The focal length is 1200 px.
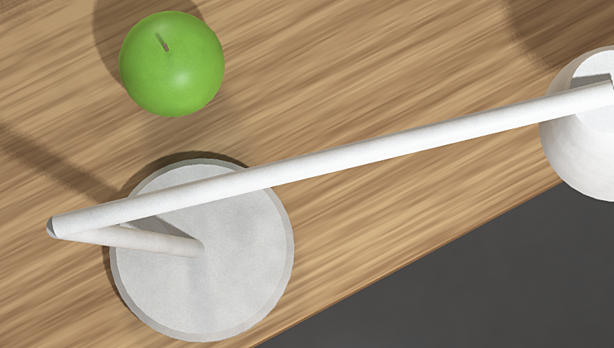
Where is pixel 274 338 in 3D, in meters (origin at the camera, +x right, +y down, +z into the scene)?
(-0.045, 0.229, 1.667)

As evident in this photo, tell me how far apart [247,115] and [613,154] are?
29.5 cm

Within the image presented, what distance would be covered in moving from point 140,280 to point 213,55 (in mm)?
152

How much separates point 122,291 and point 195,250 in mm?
57

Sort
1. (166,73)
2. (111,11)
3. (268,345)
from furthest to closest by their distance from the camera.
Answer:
(268,345) → (111,11) → (166,73)

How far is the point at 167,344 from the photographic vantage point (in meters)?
0.783

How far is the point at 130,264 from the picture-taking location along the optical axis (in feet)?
2.542

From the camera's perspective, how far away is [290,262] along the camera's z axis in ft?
2.557

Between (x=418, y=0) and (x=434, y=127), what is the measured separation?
0.275 meters

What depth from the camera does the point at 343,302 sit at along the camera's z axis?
66.04 inches

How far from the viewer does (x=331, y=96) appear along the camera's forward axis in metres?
0.816

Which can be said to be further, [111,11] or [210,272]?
[111,11]

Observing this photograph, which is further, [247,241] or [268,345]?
[268,345]

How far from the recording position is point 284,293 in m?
0.790

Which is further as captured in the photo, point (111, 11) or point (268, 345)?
point (268, 345)

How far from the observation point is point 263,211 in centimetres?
78.2

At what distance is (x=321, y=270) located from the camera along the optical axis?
2.602ft

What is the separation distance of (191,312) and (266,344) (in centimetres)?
90.9

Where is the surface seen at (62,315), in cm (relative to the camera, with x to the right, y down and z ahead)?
(-16.0, 9.3, 78.6)

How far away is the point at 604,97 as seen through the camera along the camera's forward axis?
56.3 centimetres

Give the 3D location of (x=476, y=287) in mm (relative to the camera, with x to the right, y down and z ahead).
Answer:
(237, 159, 1683)

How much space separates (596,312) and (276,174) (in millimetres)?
1190

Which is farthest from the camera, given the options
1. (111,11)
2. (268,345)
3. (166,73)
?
(268,345)
